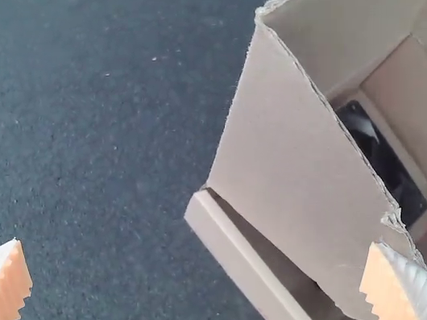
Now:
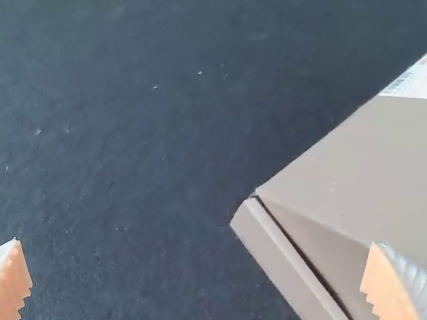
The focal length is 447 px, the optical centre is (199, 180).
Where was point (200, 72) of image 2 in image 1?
[154, 59]
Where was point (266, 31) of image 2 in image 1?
[224, 17]
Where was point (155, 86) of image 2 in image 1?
[106, 74]
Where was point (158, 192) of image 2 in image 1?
[108, 184]
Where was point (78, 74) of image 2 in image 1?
[29, 62]
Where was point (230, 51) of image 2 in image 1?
[185, 37]
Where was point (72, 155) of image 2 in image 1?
[21, 146]
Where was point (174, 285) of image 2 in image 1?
[126, 282]
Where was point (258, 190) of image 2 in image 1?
[208, 182]
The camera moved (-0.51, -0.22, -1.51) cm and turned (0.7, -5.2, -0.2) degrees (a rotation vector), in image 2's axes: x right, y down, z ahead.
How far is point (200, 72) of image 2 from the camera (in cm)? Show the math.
In image 1: (154, 59)
Lens distortion: too large to triangulate
Estimated depth ~ 33.1 cm
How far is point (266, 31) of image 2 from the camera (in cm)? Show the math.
In image 1: (224, 17)
Lens distortion: too large to triangulate
Estimated depth ~ 34.4 cm
